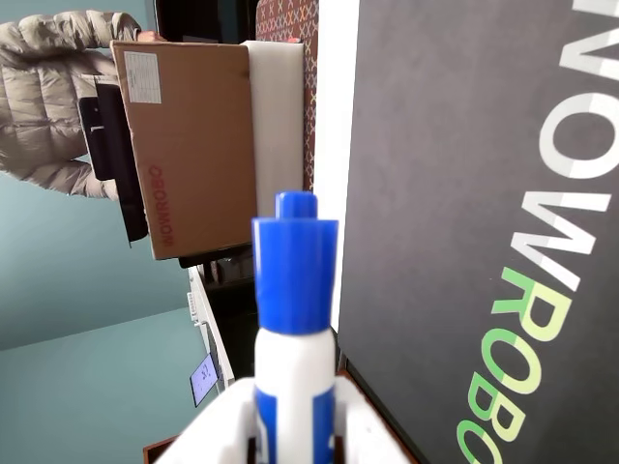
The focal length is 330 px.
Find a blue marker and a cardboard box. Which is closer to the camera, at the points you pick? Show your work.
Blue marker: pixel (295, 320), depth ≈ 8.3 cm
Cardboard box: pixel (189, 145), depth ≈ 58.2 cm
Compare the depths: 8.3 < 58.2
Answer: blue marker
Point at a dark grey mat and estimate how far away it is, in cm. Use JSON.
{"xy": [455, 193], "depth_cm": 22.1}
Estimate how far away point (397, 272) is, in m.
0.287
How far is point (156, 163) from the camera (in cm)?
57.1
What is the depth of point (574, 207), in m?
0.160
